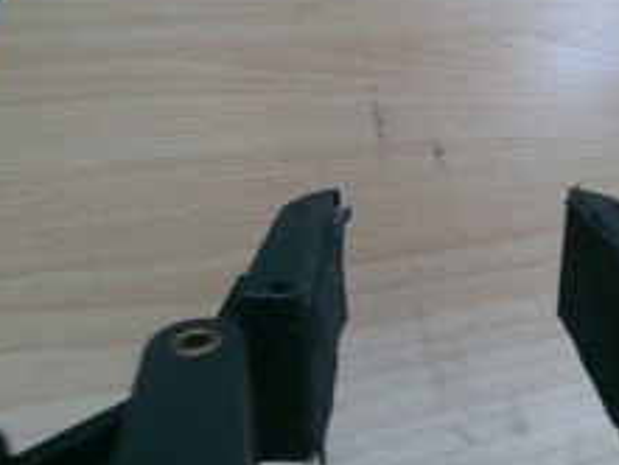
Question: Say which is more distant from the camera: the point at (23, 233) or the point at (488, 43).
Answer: The point at (488, 43)

